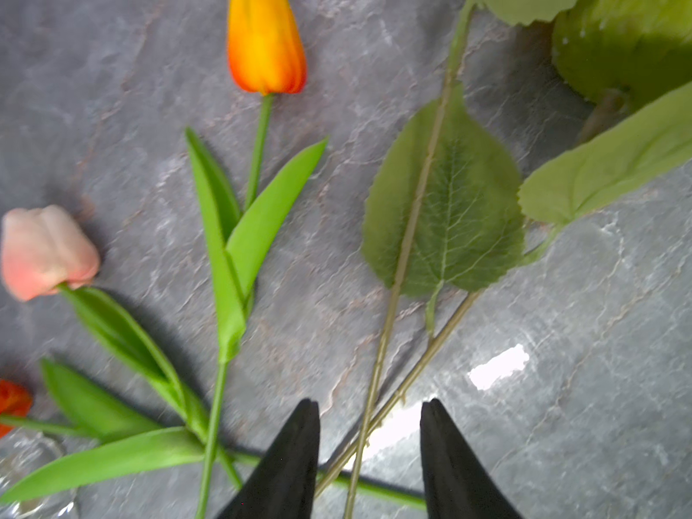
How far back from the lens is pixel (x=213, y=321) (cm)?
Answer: I'd estimate 17.1 cm.
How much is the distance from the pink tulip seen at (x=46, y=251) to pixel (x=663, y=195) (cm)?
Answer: 29.6 cm or so.
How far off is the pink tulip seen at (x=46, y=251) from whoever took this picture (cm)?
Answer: Around 15.7 cm.
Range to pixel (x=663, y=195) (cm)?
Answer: Estimated at 12.0 cm.
